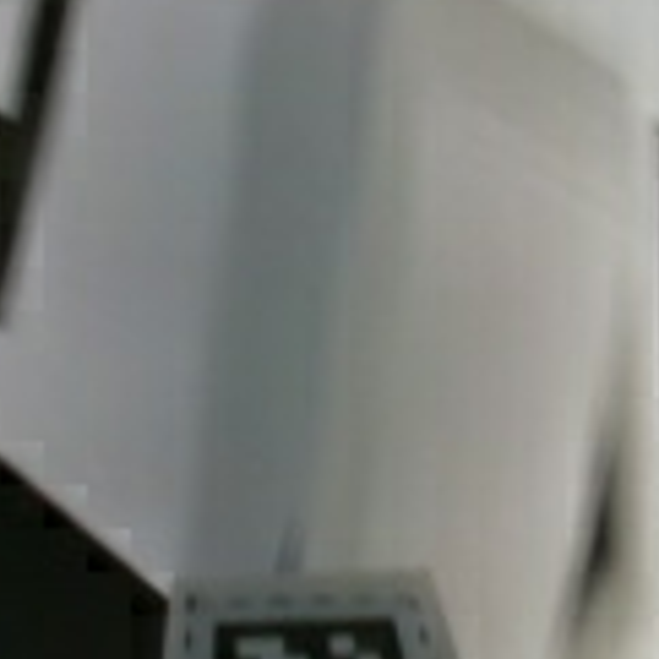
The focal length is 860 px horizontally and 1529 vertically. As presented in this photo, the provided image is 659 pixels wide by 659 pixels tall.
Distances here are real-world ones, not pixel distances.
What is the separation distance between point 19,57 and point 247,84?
0.036m

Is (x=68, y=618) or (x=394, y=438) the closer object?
(x=394, y=438)

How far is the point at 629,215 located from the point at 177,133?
6.7 centimetres

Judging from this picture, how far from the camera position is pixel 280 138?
139 mm

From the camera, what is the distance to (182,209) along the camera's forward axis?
138 millimetres

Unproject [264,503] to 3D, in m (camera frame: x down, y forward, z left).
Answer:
(0.017, 0.146, 0.011)

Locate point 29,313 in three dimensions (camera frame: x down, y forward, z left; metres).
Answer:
(-0.001, 0.136, 0.048)

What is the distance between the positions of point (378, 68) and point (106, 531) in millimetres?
62

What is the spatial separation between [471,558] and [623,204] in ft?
0.111

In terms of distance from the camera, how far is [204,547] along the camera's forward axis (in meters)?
0.146

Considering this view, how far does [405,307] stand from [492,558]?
0.079 ft

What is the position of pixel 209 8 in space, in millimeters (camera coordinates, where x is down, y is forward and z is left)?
(-28, 134, 19)

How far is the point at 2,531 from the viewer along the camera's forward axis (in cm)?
14.0

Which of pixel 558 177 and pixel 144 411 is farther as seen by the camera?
pixel 144 411

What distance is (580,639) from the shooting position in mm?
137

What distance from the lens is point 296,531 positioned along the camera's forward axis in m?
0.147

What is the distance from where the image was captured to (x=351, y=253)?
14.0cm

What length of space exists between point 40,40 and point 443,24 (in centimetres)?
6.2

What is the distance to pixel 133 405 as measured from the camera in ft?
0.461

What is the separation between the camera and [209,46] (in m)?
0.135

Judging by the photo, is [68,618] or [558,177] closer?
[558,177]
